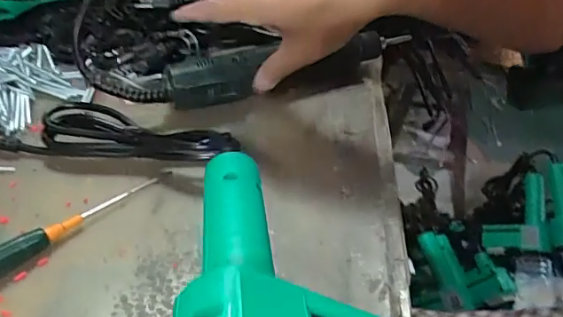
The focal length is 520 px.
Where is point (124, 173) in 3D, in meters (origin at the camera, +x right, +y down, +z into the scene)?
(-0.122, 0.012, 0.398)

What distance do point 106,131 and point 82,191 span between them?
5.0cm

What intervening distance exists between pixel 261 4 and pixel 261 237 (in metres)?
0.187

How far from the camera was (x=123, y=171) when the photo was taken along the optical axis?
1.305 feet

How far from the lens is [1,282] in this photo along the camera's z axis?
0.317 meters

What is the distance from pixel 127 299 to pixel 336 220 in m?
0.144

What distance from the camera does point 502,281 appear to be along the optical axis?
36.77 inches

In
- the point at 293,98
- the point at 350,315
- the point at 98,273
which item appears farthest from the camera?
the point at 293,98

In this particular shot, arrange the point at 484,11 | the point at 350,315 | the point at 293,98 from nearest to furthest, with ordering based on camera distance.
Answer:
1. the point at 350,315
2. the point at 484,11
3. the point at 293,98

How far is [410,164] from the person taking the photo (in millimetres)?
1466

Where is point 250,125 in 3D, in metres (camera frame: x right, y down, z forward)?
(-0.027, -0.029, 0.447)

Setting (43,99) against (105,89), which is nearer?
(105,89)

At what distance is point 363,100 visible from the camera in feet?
1.546

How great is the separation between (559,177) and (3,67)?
0.909 m

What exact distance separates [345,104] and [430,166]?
41.91 inches

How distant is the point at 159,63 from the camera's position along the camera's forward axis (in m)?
0.479

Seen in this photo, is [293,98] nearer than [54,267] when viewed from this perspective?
No

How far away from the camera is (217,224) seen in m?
0.244

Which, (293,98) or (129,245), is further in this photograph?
(293,98)

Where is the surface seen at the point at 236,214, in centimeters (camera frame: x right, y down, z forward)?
(-2.2, 2.7, 25.2)

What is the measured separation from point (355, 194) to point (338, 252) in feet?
0.193

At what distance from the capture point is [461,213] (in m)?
1.339

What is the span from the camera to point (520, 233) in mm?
952
